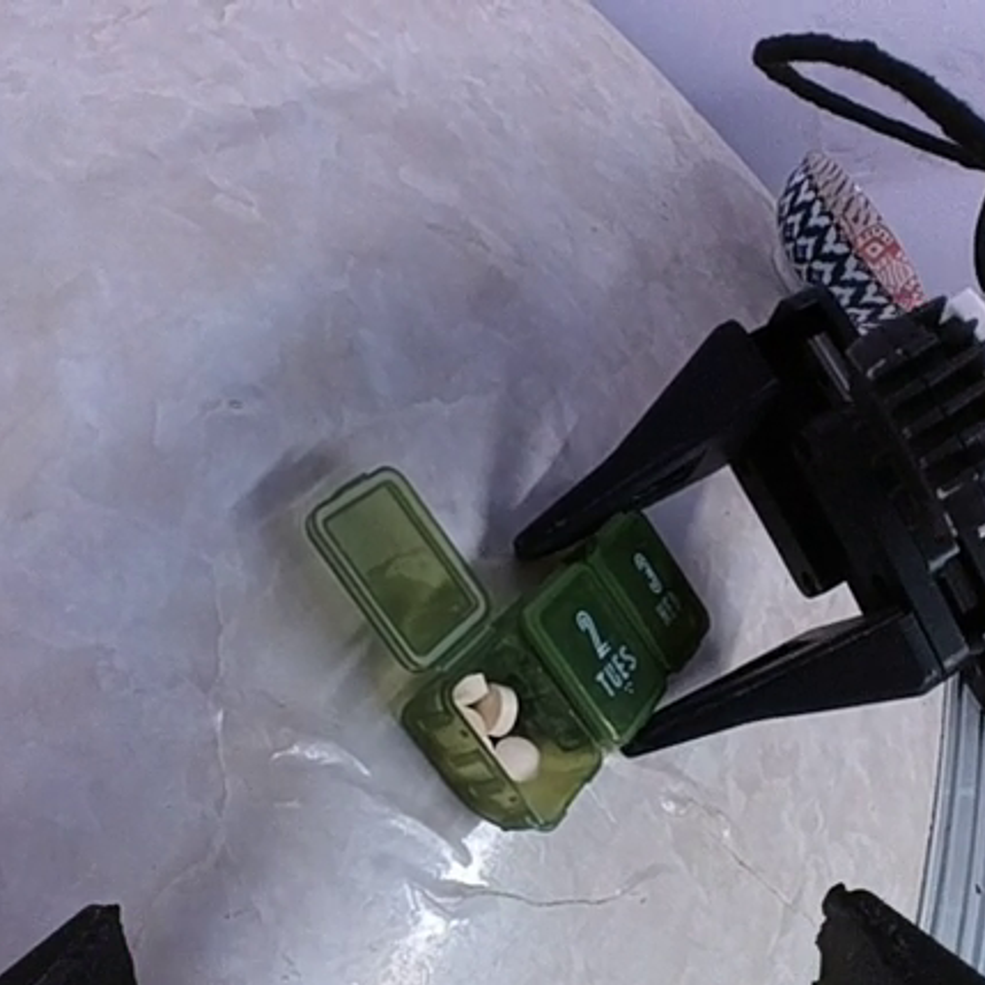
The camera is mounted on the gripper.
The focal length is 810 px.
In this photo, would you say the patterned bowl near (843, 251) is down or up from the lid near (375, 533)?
Up

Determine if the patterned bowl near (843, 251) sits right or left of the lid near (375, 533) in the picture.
Right

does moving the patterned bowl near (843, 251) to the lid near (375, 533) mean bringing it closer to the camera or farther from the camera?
Closer

